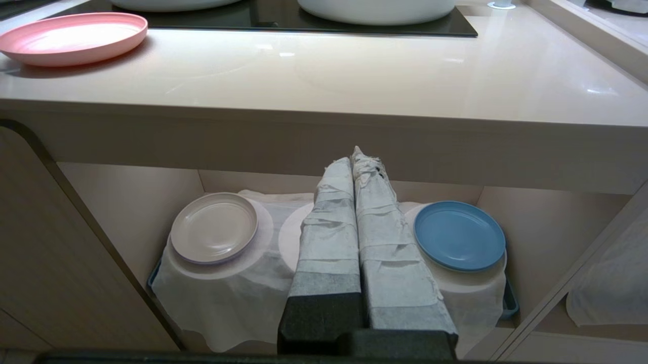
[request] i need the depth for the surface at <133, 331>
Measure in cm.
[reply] 81.7 cm
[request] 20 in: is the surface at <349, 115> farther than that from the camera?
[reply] nope
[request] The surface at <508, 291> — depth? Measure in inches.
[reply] 26.7 in
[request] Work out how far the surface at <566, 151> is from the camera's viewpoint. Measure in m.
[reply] 0.364 m
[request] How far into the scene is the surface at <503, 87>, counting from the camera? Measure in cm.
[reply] 39.6 cm
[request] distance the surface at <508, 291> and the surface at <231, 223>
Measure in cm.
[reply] 61.8 cm
